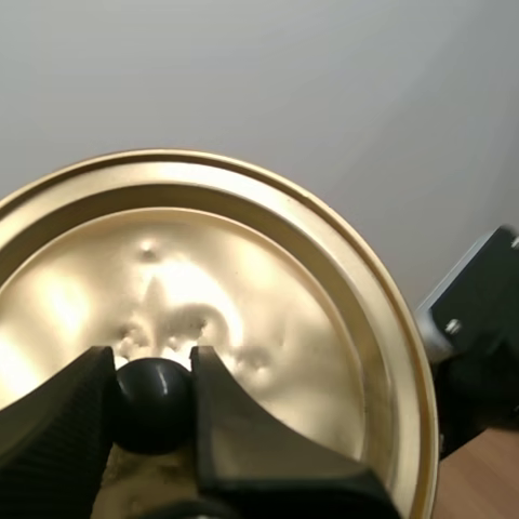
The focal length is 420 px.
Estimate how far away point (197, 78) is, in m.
0.403
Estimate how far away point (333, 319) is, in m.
0.150
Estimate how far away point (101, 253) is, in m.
0.155
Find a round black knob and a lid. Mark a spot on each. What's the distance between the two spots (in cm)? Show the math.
Round black knob: at (152, 411), depth ≈ 11.2 cm
Lid: at (160, 253), depth ≈ 15.5 cm
Offset across the image ≈ 4.3 cm
Depth offset = 15.5 - 11.2 = 4.3 cm
Distance = √(offset across the image² + depth offset²) = √(4.3² + 4.3²) = 6.1 cm
